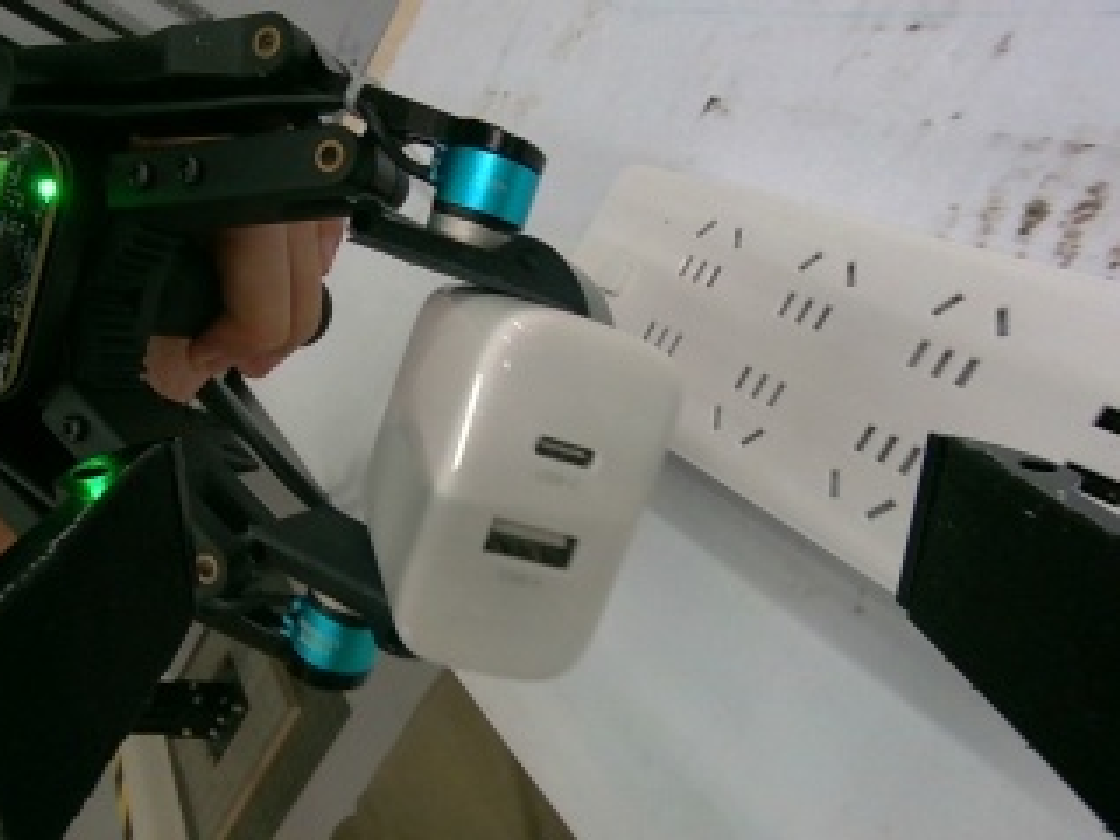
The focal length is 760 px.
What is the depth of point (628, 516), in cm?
7.8
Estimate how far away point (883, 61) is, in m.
0.26
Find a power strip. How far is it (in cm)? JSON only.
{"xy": [918, 369], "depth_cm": 19.4}
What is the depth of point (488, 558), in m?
0.08
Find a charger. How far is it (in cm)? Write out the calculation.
Location: (512, 477)
Opposite edges: (449, 663), (564, 317)
Apparent span = sqrt((564 - 449)^2 + (663 - 317)^2) = 365 px
True span: about 3.7 cm
Distance from the camera = focal length * true span / apparent span = 760 * 3.7 / 365 = 7.7 cm
